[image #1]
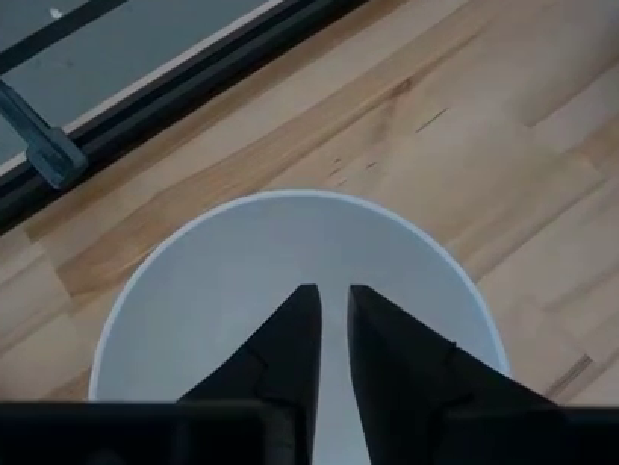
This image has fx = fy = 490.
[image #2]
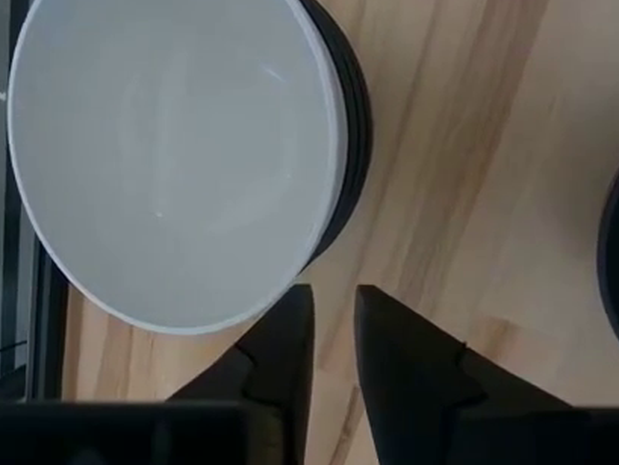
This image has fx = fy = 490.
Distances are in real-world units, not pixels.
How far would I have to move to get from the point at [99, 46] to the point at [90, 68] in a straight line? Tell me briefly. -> About 1.1 cm.
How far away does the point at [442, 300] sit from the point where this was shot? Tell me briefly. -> Somewhere near 28.9 cm.
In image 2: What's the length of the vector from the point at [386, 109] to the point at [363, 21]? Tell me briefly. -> Close to 4.9 cm.
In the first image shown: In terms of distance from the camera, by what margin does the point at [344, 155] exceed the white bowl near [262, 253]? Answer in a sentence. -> Depth difference is 7.1 cm.
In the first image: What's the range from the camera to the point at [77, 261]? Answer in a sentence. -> The camera is 26.6 cm from the point at [77, 261].
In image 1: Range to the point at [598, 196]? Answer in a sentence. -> It's about 27.1 cm away.
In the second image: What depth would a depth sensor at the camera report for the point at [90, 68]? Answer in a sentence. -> The depth is 20.9 cm.
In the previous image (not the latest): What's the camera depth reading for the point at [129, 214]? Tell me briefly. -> Approximately 27.4 cm.
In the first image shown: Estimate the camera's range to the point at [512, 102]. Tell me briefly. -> Somewhere near 29.1 cm.
